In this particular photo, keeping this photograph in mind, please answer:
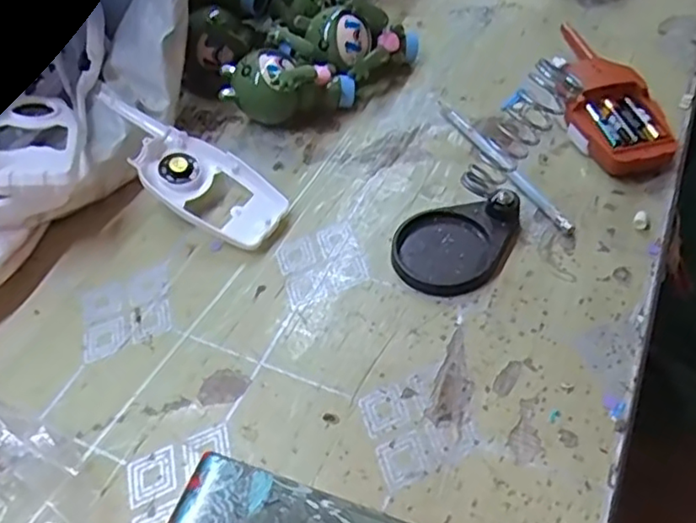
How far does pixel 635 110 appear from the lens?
1.520 feet

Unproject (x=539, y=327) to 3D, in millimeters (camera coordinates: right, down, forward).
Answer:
(115, 40, 381)

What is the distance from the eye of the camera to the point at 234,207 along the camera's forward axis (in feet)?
1.487

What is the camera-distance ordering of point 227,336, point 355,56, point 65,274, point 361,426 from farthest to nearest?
point 355,56
point 65,274
point 227,336
point 361,426

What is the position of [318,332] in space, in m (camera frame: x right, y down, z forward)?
(-0.018, 0.044, 0.389)

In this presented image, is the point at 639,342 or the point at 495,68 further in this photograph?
the point at 495,68

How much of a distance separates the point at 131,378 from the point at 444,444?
0.612 ft

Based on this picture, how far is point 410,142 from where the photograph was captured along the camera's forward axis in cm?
49.9

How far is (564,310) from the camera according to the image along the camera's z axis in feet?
1.271

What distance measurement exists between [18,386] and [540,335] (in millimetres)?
311

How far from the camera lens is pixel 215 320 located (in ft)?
1.315

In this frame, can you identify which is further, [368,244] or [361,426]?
[368,244]

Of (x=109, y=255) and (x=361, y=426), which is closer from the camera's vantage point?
(x=361, y=426)

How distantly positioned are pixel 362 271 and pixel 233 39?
24.3 centimetres

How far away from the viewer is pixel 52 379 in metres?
0.381

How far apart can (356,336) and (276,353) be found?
0.162ft

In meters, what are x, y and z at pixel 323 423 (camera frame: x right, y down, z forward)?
(-0.014, 0.089, 0.350)

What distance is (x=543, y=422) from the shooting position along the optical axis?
0.341 meters

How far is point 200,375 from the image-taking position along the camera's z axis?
0.375 metres

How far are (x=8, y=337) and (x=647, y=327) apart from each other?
1.285 ft

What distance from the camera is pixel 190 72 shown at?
55.5 cm

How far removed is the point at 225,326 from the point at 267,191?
108mm

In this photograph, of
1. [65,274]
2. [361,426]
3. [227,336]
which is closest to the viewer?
[361,426]
